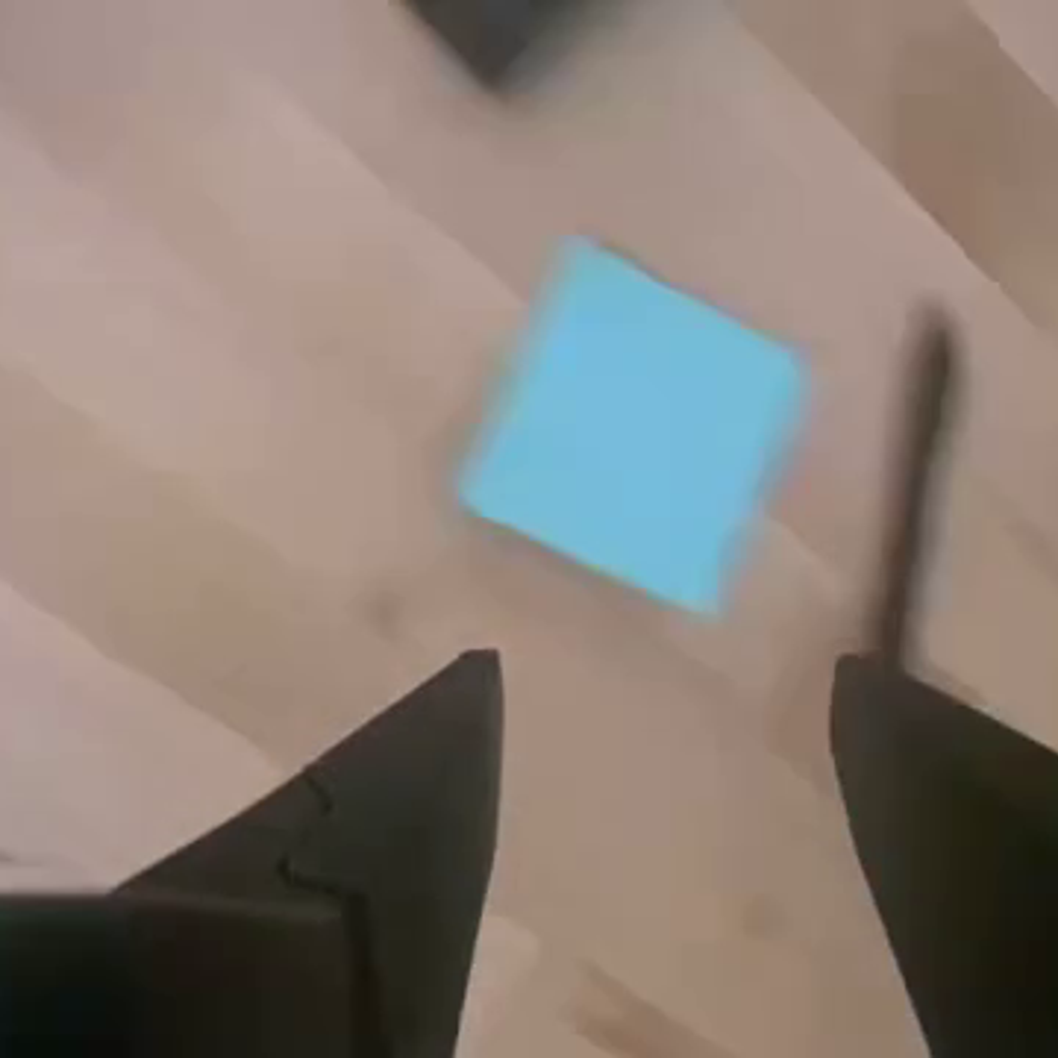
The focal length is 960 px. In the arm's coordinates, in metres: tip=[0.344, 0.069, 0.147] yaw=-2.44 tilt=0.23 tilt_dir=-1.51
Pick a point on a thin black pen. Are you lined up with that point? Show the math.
Thin black pen: at (906, 486)
Going straight down, the gripper lands at: (540, 501)
Gap right in the image ≈ 0.109 m
Gap up in the image ≈ 0.000 m
Image right, in the arm's axes = (cos(yaw), sin(yaw)) = (cos(-2.44), sin(-2.44)) = (-0.764, -0.645)
Image up, in the arm's axes = (-sin(yaw), cos(yaw)) = (0.645, -0.764)
Move = gap right × image right + gap up × image up = 0.109 × (-0.764, -0.645) + 0.000 × (0.645, -0.764) = (-0.083, -0.070) m
New position = tip + move = (0.344, 0.069) + (-0.083, -0.070) = (0.261, -0.001) m
Length of the move = √((-0.083)² + (-0.070)²) = 0.109 m
Lined up (within 0.02 m)? 0.109 ≥ 0.02, so no
